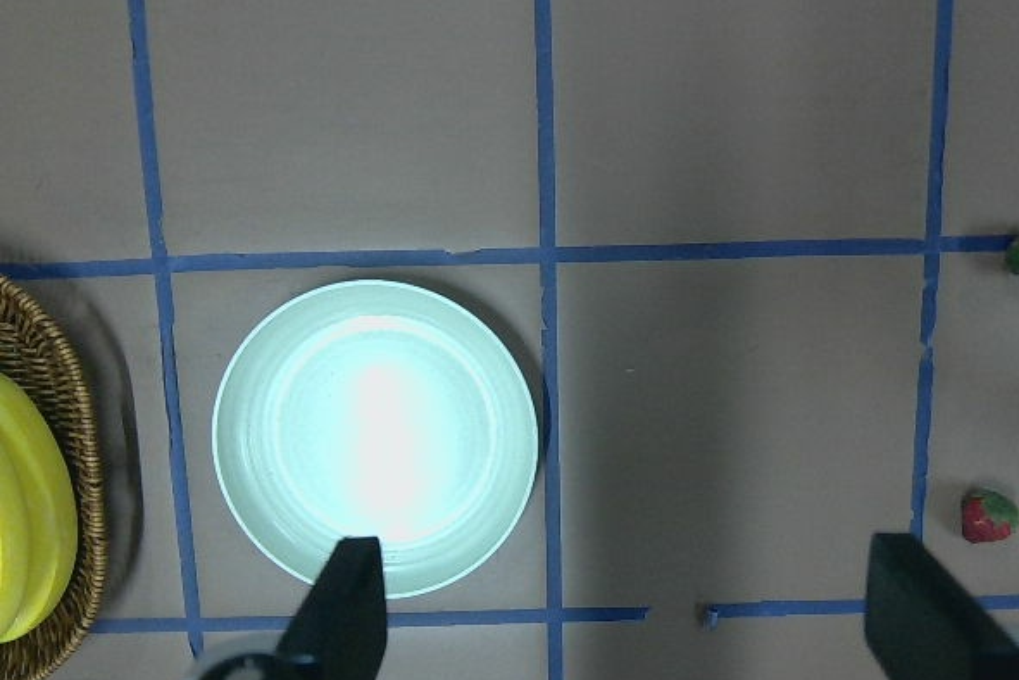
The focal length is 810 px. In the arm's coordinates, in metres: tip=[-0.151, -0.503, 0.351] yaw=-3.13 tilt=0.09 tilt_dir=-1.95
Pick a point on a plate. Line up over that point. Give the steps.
Plate: pixel (373, 408)
Where the gripper would land: (578, 360)
Gap right in the picture ≈ -0.128 m
Gap up in the picture ≈ -0.027 m
Picture right, in the arm's axes = (cos(yaw), sin(yaw)) = (cos(-3.13), sin(-3.13)) = (-1.000, -0.012)
Picture up, in the arm's axes = (-sin(yaw), cos(yaw)) = (0.012, -1.000)
Move = gap right · picture right + gap up · picture up = -0.128 · (-1.000, -0.012) + (-0.027) · (0.012, -1.000) = (0.128, 0.029) m
Goal = tip + move = (-0.151, -0.503) + (0.128, 0.029) = (-0.023, -0.474) m
Length of the move = √(0.128² + 0.029²) = 0.131 m
Lined up already (within 0.02 m)? 0.131 ≥ 0.02, so no
